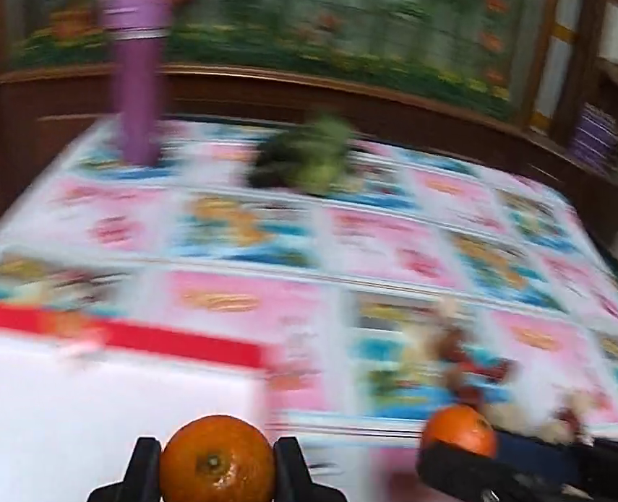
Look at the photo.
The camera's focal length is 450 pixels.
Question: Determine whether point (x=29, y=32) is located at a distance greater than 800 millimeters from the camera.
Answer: yes

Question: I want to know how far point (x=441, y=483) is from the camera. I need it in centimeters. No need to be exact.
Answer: It's about 15 centimeters away.

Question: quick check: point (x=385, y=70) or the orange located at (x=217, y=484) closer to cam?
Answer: That would be the orange located at (x=217, y=484).

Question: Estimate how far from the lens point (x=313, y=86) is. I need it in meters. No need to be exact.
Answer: 1.24 meters or so.

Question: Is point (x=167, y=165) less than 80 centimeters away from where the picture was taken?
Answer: yes

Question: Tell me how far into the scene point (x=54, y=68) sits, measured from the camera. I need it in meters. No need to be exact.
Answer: Somewhere near 1.10 meters.

